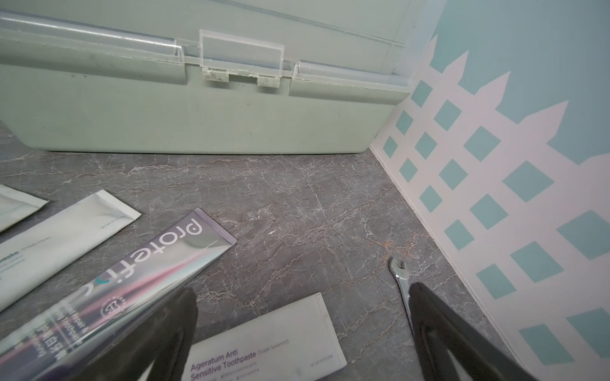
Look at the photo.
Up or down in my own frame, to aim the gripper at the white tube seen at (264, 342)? down
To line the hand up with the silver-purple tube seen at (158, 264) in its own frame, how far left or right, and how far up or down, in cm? left by 10.7 centimeters and down by 3.2 centimeters
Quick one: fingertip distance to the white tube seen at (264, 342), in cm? about 7.2 centimeters
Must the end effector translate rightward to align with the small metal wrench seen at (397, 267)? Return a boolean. true
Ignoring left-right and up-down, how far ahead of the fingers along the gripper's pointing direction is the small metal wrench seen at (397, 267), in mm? about 110 millimeters
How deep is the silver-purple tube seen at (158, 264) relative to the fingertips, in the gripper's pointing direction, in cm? about 5.5 centimeters
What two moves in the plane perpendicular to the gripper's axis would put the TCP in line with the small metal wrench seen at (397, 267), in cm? right by 10.4 centimeters and down by 8.9 centimeters
